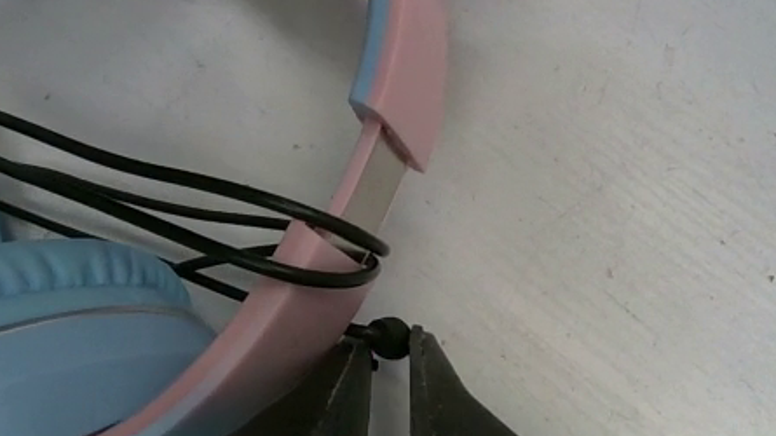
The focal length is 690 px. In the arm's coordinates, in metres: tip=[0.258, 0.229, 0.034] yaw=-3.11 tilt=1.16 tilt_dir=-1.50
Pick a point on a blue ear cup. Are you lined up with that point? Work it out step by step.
Blue ear cup: pixel (4, 349)
Where the gripper would land if lowered vertically: (388, 349)
Offset right in the image ≈ -0.056 m
Offset up in the image ≈ -0.006 m
Image right, in the arm's axes = (cos(yaw), sin(yaw)) = (cos(-3.11), sin(-3.11)) = (-1.000, -0.032)
Image up, in the arm's axes = (-sin(yaw), cos(yaw)) = (0.032, -1.000)
Move = offset right × image right + offset up × image up = -0.056 × (-1.000, -0.032) + (-0.006) × (0.032, -1.000) = (0.056, 0.008) m
Target = tip + move = (0.258, 0.229) + (0.056, 0.008) = (0.314, 0.237) m
Length of the move = √(0.056² + 0.008²) = 0.057 m
Lined up (within 0.02 m)? 0.057 ≥ 0.02, so no
